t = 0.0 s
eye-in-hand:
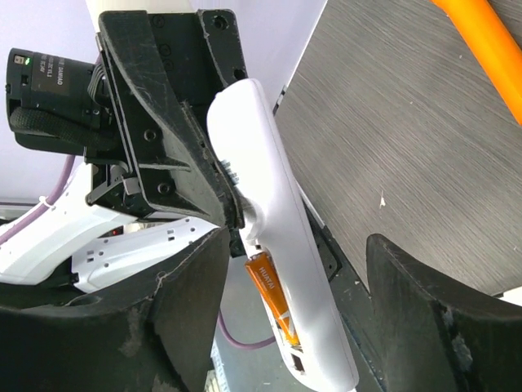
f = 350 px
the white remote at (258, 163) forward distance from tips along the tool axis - 19 mm
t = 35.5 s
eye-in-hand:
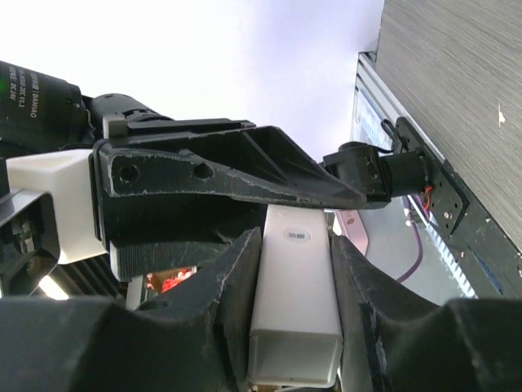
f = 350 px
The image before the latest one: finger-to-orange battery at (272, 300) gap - 30 mm
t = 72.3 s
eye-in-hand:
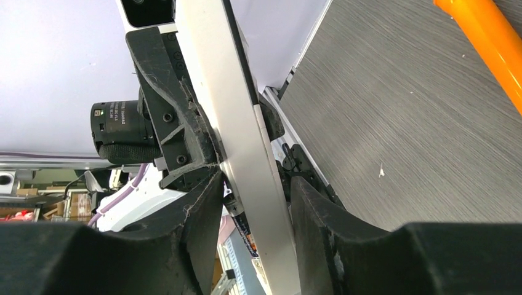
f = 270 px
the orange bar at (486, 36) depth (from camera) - 280 mm
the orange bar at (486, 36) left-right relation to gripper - right
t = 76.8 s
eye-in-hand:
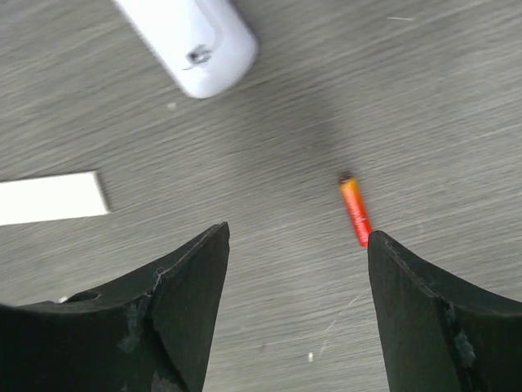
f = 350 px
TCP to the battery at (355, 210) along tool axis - 42 mm
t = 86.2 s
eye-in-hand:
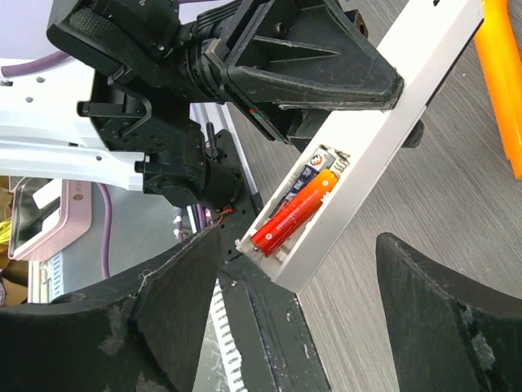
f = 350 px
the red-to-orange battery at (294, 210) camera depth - 138 mm
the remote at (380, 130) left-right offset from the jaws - 34 mm right
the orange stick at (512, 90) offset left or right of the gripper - 195 mm right
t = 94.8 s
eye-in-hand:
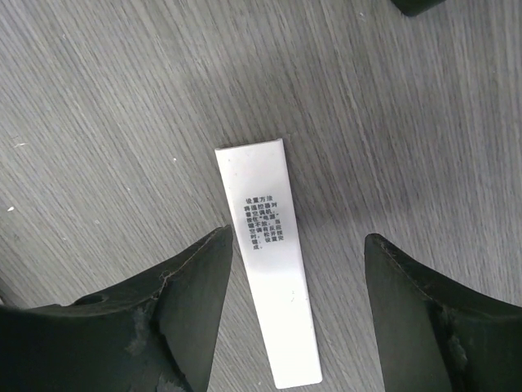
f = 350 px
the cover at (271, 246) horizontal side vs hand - left
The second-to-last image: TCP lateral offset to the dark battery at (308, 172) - 5 mm right
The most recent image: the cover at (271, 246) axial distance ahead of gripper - 8 mm
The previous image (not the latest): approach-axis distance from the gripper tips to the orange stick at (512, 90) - 199 mm
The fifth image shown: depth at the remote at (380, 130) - 142 mm
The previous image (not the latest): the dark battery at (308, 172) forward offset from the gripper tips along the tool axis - 22 mm
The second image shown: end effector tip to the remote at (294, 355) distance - 57 mm
